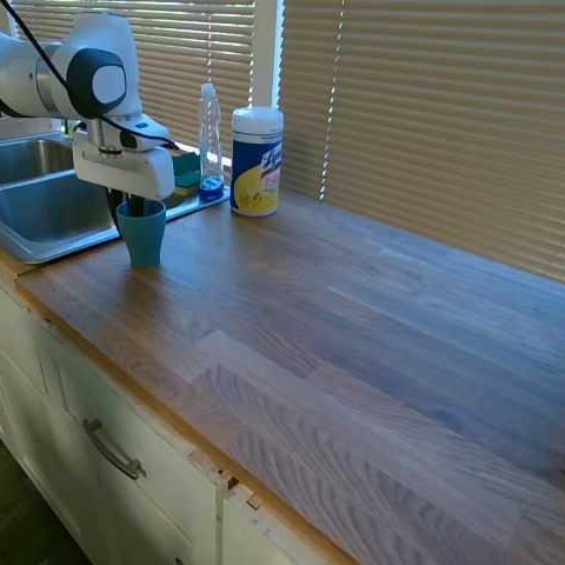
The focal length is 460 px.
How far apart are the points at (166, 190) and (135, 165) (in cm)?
6.1
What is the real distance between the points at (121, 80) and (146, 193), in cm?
16.7
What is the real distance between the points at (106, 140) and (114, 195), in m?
0.11
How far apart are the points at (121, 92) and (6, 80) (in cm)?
14.4
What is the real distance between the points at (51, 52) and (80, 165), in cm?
23.5
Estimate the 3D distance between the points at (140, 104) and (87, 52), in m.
0.14
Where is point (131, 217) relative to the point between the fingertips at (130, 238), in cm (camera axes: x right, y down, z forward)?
1.1, -3.1, -4.4
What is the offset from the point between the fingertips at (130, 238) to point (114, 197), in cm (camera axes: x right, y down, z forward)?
-1.8, -6.5, -4.2
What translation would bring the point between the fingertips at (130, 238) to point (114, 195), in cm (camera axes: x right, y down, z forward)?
-1.7, -6.7, -4.3
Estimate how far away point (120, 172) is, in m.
0.73
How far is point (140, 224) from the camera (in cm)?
79.0
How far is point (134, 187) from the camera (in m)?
0.73
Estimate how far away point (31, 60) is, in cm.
57.2
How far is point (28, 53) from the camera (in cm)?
57.5
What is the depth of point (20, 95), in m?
0.59
